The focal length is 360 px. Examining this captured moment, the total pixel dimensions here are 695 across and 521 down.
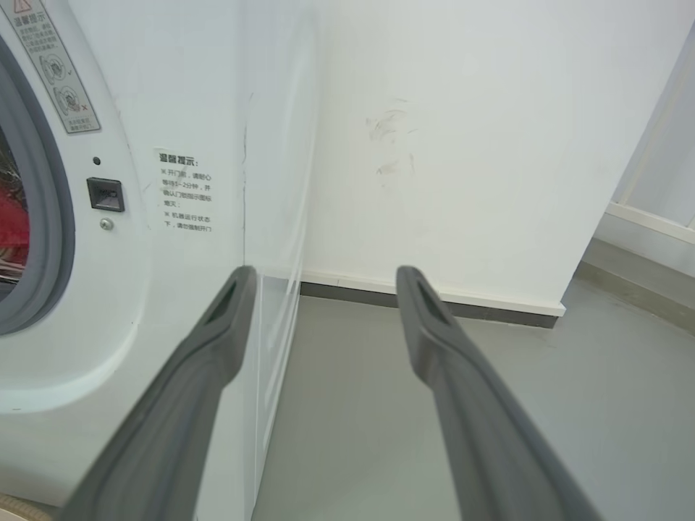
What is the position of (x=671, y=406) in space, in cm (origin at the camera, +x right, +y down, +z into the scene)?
(71.4, 32.2, 80.1)

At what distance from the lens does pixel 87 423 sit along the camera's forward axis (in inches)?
12.80

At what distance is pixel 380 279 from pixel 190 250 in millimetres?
766

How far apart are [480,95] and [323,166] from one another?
0.36 metres

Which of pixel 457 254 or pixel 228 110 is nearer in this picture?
pixel 228 110

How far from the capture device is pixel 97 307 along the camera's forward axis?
0.923 ft

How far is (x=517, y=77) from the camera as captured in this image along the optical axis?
732mm

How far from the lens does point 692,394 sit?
83.8 cm

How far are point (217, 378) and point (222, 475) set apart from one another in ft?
1.18

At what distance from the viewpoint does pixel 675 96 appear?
112.5cm

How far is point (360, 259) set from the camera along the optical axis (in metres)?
0.94

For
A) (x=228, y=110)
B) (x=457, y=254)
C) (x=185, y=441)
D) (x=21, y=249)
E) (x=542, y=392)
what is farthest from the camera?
(x=457, y=254)

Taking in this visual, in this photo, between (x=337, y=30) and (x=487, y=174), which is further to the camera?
(x=487, y=174)

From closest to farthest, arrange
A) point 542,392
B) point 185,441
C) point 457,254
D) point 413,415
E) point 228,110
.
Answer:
point 185,441, point 228,110, point 413,415, point 542,392, point 457,254

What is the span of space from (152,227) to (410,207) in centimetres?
71.6

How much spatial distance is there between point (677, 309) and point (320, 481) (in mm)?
1164

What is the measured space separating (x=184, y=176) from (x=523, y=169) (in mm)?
796

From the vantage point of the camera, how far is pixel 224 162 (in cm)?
20.1

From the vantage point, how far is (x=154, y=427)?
0.06 m

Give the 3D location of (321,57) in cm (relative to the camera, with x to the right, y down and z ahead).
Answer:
(-4.9, -39.1, 67.3)

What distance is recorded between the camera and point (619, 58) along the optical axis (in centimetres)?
70.6

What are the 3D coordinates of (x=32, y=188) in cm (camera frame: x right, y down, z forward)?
(-21.9, -5.0, 22.6)

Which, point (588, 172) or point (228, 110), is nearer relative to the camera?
point (228, 110)
